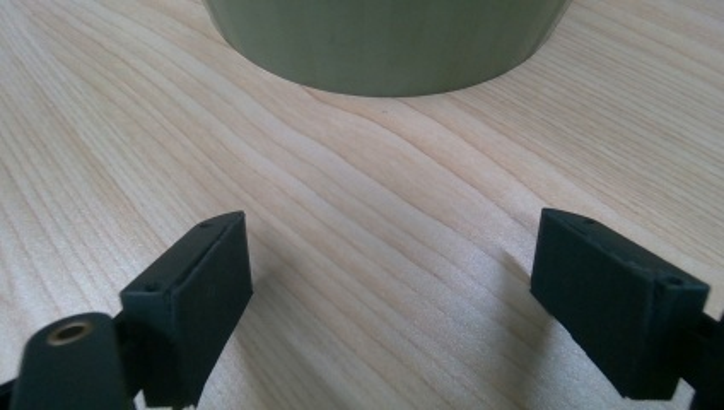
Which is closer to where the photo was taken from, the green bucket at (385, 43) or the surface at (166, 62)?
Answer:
The green bucket at (385, 43), by the look of it.
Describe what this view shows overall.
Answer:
The camera looks down past two black gripper jaws at a light wooden surface. At the top of the view is the lower part of a rounded, dull green object, cut off by the edge of the photo. The surface between the jaws is empty.
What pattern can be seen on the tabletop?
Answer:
Wood grain lines
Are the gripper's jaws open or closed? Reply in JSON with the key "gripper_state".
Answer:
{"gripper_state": "open"}
